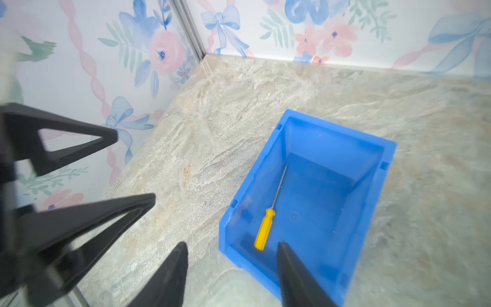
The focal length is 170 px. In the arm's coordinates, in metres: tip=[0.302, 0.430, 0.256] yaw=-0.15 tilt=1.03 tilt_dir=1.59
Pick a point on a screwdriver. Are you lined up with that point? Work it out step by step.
Screwdriver: at (261, 238)
Going straight down, the gripper lands at: (272, 257)
Error right in the picture ≈ -0.016 m
Error up in the picture ≈ 0.029 m
Picture right, in the arm's axes = (cos(yaw), sin(yaw)) = (cos(-0.15), sin(-0.15)) = (0.989, -0.149)
Picture up, in the arm's axes = (-sin(yaw), cos(yaw)) = (0.149, 0.989)
Move = error right * picture right + error up * picture up = -0.016 * (0.989, -0.149) + 0.029 * (0.149, 0.989) = (-0.012, 0.031) m
Goal = tip + move = (0.302, 0.430) + (-0.012, 0.031) = (0.290, 0.461) m
Length of the move = sqrt((-0.012)^2 + 0.031^2) = 0.033 m
Lined up (within 0.02 m)? 0.033 >= 0.02, so no
